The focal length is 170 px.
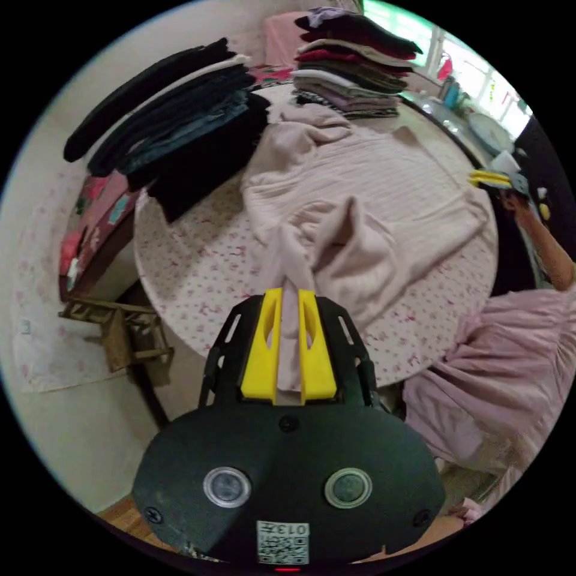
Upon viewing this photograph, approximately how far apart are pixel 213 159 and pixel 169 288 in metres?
0.318

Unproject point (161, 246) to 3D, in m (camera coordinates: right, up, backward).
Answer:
(-0.338, 0.118, -0.358)

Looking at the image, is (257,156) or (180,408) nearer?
(257,156)

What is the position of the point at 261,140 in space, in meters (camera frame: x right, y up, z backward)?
(-0.073, 0.385, -0.325)

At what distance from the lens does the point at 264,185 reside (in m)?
0.345

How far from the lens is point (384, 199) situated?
321mm

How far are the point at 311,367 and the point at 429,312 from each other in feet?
1.152

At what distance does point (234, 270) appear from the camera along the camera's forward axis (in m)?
0.326

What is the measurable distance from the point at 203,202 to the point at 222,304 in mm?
272

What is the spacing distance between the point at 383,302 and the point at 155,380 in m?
1.766

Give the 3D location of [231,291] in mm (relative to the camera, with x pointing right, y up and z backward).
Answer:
(-114, 1, -320)

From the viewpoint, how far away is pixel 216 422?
44 millimetres

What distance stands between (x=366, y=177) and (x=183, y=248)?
478 mm

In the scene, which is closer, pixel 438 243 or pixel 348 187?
pixel 438 243

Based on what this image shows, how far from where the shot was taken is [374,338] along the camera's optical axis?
28.3 cm

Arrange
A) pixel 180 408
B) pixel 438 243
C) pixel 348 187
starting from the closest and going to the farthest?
pixel 438 243
pixel 348 187
pixel 180 408

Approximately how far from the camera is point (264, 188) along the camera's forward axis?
34.6cm

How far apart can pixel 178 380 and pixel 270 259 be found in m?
1.383

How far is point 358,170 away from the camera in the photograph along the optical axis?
0.339 metres

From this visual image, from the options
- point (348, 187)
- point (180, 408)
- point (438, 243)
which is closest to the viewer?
point (438, 243)

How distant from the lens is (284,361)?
292 millimetres

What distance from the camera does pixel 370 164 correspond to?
0.339 meters

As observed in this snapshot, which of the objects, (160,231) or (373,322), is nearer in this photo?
(373,322)
